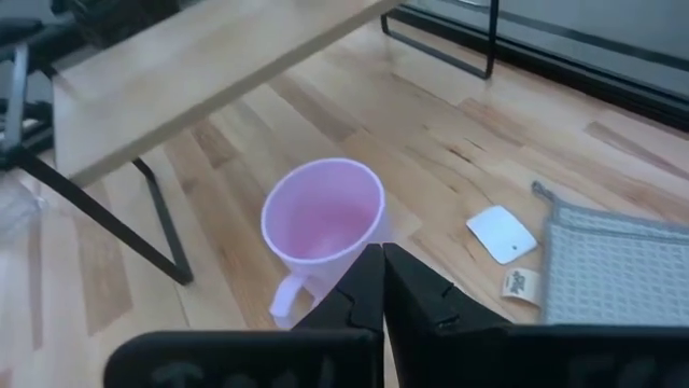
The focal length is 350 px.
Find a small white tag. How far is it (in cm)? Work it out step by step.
Location: (520, 285)
Opposite edges: (520, 299), (527, 269)
Size in pixels = sqrt((527 - 520)^2 + (299 - 269)^2) = 31 px
Actual size: about 2.3 cm
Depth = focal length * actual size / size in pixels = 350 * 2.3 / 31 = 26.0 cm
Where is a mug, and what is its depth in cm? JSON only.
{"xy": [324, 217], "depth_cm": 29.3}
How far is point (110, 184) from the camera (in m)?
0.47
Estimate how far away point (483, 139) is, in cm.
35.8
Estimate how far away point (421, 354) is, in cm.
6.9
